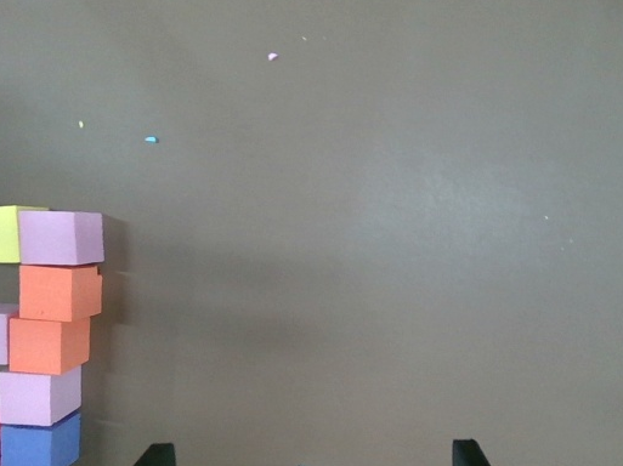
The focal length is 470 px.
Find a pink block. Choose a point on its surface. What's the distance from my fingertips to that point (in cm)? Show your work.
Where the fingertips would meet: at (315, 447), depth ≈ 16.4 cm
Pink block: at (32, 398), depth ≈ 52.5 cm
Ahead = object depth - fingertip depth = 52.5 - 16.4 = 36.1 cm
Right of the fingertips ≈ -34.4 cm
Down from the fingertips ≈ 7.9 cm
Total distance = √(ahead² + right² + down²) = √(36.1² + (-34.4)² + 7.9²) = 50.5 cm
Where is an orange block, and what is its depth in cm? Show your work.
Location: (56, 293)
Edges: (60, 321), (61, 267)
Span in the image = √((61 - 60)² + (321 - 267)²) = 54 px
Physical span ≈ 6.0 cm
Distance from the camera = focal length · physical span / span in the image = 470 · 6.0 / 54 = 52.2 cm
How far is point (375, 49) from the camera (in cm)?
54.5
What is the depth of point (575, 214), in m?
0.559
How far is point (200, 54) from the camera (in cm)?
54.9
